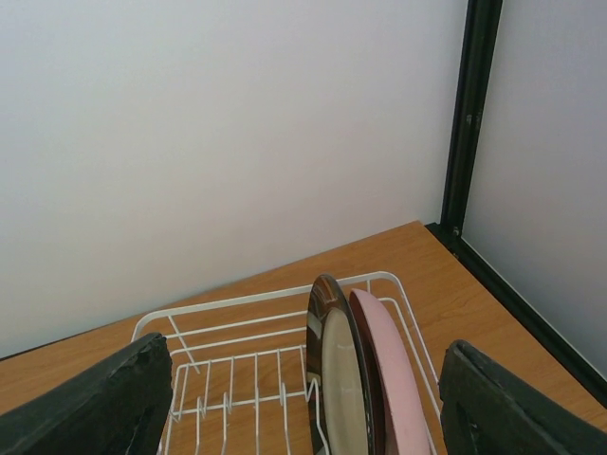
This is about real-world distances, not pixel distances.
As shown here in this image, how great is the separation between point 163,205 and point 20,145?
0.169 metres

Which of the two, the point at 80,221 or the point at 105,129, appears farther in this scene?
the point at 80,221

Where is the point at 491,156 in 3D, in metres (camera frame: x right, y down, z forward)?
(0.281, -0.103, 0.549)

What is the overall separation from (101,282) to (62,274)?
53mm

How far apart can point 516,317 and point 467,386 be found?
54.4 cm

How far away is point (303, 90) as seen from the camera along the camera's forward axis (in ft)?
1.531

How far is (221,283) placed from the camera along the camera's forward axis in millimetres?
623

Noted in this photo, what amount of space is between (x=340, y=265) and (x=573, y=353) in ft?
1.121

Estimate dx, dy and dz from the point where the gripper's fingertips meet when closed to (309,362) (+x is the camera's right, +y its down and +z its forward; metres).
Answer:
(0.006, 0.127, 0.336)

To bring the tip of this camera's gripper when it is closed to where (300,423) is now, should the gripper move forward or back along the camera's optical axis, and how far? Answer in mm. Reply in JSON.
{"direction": "forward", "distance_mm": 332}

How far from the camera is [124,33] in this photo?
14.77 inches

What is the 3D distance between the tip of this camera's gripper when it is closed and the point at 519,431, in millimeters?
48

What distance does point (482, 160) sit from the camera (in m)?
0.573

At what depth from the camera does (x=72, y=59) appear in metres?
0.376

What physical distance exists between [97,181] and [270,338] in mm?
308

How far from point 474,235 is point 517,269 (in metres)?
0.100

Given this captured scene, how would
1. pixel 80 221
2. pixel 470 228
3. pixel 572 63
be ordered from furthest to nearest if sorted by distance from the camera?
pixel 470 228 → pixel 80 221 → pixel 572 63

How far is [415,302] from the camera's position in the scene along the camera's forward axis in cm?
53.6

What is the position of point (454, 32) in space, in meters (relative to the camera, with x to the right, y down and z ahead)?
(0.198, -0.252, 0.481)

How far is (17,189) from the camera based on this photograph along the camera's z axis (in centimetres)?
43.7

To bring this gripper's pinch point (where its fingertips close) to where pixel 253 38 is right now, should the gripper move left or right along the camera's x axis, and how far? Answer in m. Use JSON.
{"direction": "left", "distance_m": 0.057}

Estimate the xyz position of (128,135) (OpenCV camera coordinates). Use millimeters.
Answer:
(-207, -107, 436)

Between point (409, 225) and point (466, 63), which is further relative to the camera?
point (409, 225)

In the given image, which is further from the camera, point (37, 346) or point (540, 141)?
point (37, 346)

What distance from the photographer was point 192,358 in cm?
48.6

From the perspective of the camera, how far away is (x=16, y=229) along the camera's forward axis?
0.466 meters

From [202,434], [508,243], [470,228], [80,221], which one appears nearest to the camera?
[202,434]
